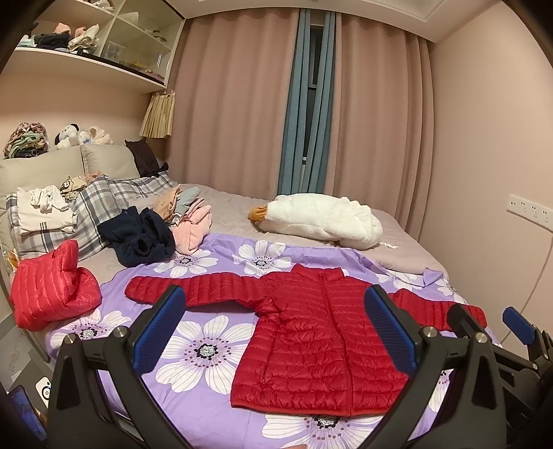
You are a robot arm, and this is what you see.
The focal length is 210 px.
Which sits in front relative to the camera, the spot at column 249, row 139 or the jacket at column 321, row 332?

Closer: the jacket at column 321, row 332

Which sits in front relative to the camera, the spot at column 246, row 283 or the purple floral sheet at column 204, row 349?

Closer: the purple floral sheet at column 204, row 349

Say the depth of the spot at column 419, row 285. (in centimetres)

About 69.2 centimetres from the camera.

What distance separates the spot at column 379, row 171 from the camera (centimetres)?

Its depth is about 144.7 centimetres.

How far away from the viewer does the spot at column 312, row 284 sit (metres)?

Roughly 0.697 metres from the viewpoint.

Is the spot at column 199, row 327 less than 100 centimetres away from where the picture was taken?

Yes

